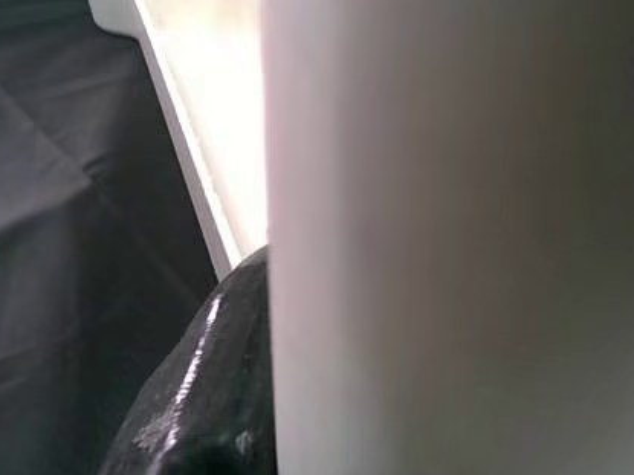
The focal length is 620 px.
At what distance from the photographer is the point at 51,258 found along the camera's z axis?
21.5 centimetres

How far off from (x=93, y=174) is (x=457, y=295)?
22.6 cm

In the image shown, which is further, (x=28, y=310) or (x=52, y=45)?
(x=52, y=45)

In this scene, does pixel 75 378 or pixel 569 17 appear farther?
pixel 75 378

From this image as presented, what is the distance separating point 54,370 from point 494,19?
0.174 meters

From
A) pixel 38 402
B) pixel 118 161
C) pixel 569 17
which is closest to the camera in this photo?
pixel 569 17

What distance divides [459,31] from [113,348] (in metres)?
0.168

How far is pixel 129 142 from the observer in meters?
0.269

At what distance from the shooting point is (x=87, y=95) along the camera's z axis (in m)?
0.298

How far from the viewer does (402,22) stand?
0.139ft

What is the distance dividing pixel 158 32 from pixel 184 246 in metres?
0.155

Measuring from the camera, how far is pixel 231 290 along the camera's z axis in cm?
7.4

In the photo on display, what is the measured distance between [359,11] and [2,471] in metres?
0.157

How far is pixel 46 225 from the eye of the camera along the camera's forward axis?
0.748 feet

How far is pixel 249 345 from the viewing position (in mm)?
66

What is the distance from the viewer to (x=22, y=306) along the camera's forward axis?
20.0cm

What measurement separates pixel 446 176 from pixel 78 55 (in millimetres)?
324

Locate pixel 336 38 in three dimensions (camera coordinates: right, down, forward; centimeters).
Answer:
(0.2, -1.5, 4.6)

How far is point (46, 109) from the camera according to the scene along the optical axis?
0.944 ft

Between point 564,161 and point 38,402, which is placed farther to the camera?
point 38,402

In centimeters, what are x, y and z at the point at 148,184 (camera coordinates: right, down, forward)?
(-6.5, -2.1, 24.6)

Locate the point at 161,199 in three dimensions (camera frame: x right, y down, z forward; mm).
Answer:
(-58, -15, 239)

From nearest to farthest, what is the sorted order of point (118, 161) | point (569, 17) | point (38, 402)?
1. point (569, 17)
2. point (38, 402)
3. point (118, 161)
